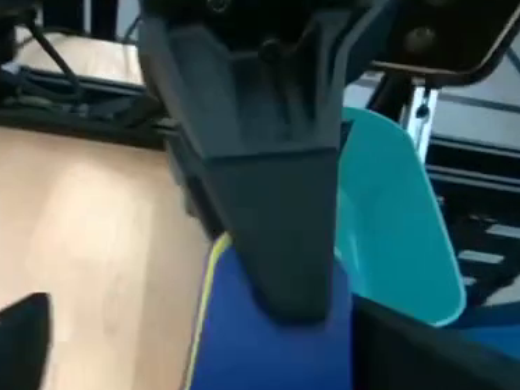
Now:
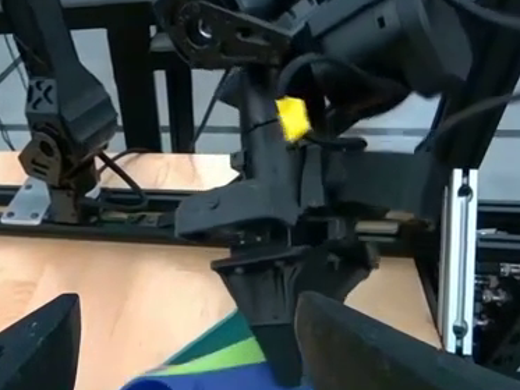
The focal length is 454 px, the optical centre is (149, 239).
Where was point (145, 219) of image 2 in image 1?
[73, 108]
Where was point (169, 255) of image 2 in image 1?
[98, 153]
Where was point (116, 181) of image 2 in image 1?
[41, 60]
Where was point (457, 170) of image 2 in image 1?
[419, 89]
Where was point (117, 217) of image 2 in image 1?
[39, 103]
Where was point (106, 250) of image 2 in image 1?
[24, 140]
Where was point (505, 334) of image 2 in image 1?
hidden
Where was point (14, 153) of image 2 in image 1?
out of view
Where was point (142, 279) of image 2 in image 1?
[67, 177]
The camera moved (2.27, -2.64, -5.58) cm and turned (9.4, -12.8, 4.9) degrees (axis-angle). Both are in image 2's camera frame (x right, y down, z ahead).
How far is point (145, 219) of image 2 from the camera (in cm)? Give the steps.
Same point in image 1: (73, 108)
Lens distortion: small
With the camera's turn undone = (73, 108) rotated by (-9.4, 12.8, -4.9) degrees = (169, 189)
Parallax in y = 189 - 219 = -30 px
Pixels from centre = 189 - 239 = -50 px
Depth = (focal length · move down - pixels from centre · move ahead) / parallax = (454 · (-2.64) - (-50) · (-5.58)) / (-30) = (-1198.56 - 279) / (-30) = -1477.56 / (-30) = 49.3 cm
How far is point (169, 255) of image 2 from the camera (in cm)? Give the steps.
Same point in image 1: (98, 153)
Lens distortion: small
With the camera's turn undone = (98, 153) rotated by (-9.4, 12.8, -4.9) degrees = (196, 229)
Parallax in x = 196 - 169 = 27 px
Pixels from centre = 196 - 149 = 47 px
Depth = (focal length · move right - pixels from centre · move ahead) / parallax = (454 · 2.27 - 47 · (-5.58)) / 27 = (1030.58 - (-262.26)) / 27 = 1292.84 / 27 = 47.9 cm
